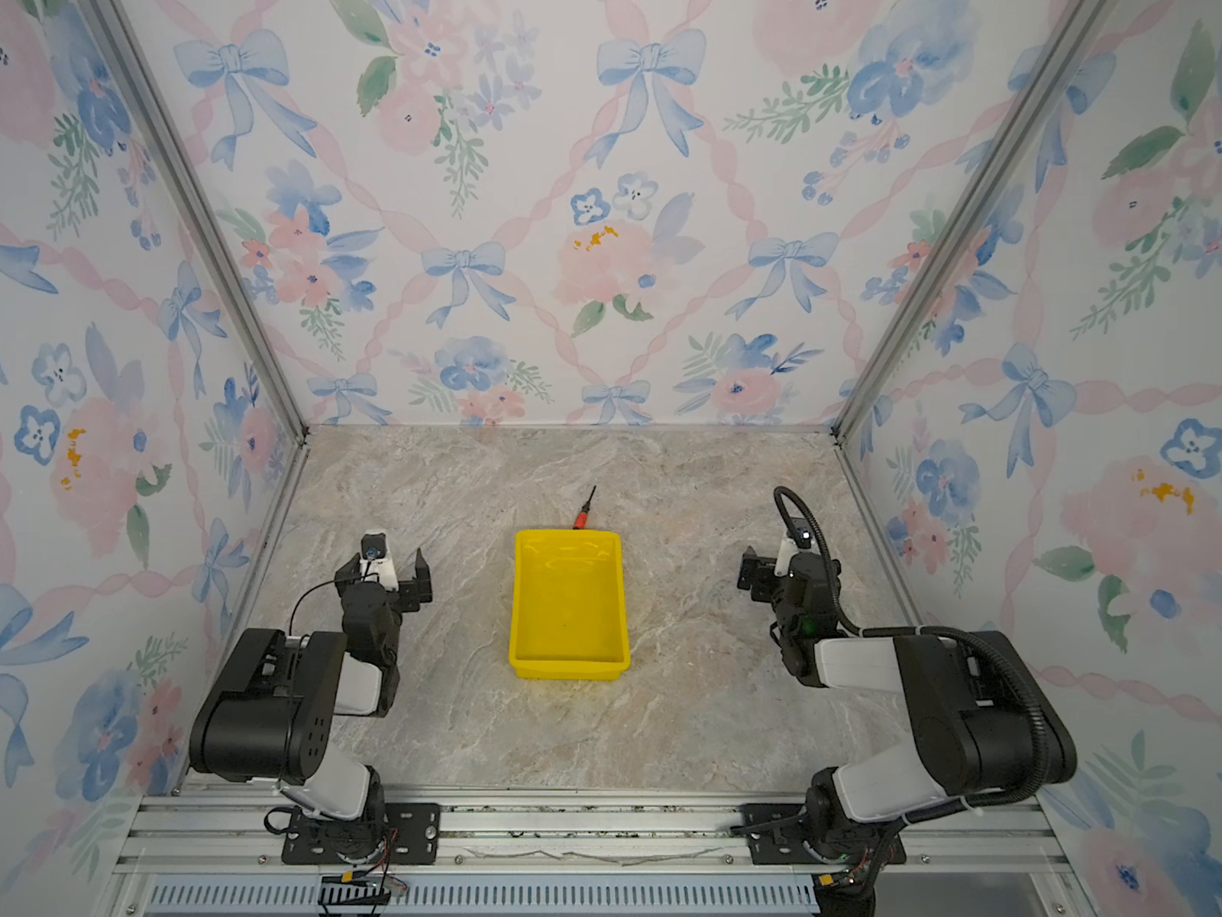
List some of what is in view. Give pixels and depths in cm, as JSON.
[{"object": "yellow plastic bin", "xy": [569, 615], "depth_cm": 95.5}]
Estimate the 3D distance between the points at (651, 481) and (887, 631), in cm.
55.9
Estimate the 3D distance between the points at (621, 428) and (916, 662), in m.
0.82
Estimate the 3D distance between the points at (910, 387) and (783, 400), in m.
0.23
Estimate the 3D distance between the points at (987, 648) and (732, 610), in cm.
49.6
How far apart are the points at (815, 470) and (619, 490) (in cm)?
40.5
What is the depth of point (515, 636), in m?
0.86
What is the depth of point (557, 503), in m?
1.11
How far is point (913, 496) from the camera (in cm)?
104.5
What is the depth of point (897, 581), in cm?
103.2
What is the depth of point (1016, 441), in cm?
81.9
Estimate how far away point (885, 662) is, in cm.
56.5
